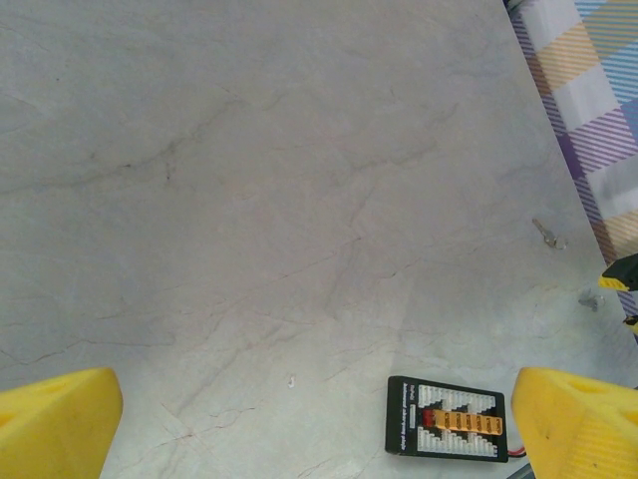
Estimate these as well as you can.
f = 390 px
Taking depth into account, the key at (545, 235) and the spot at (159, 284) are 54.1cm apart.
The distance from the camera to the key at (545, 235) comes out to 57.8cm.
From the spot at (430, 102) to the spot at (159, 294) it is 43.2cm.
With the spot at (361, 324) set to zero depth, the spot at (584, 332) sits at 17.2cm.
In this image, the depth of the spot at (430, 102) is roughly 53.7cm.
